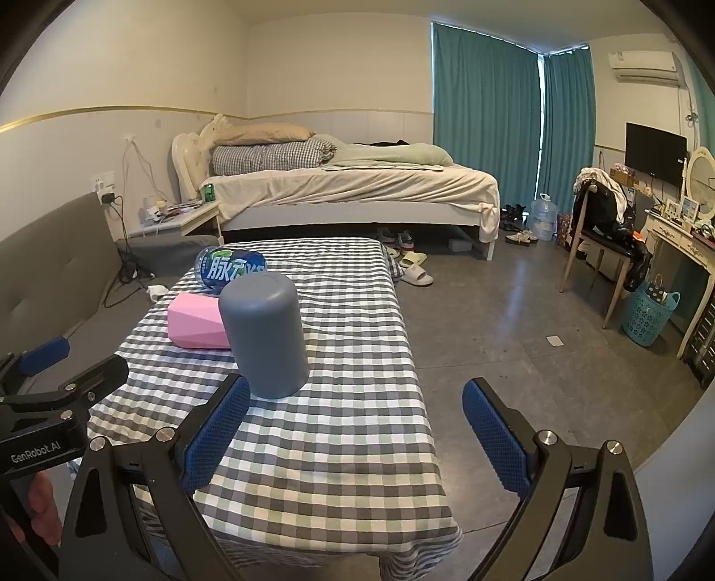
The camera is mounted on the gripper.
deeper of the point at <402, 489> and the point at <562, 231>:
the point at <562, 231>
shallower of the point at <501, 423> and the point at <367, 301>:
the point at <501, 423>
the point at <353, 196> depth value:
1.59 m
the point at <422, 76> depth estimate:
2.31 m
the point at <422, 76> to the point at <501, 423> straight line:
3.50 m
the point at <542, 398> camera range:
0.78 m
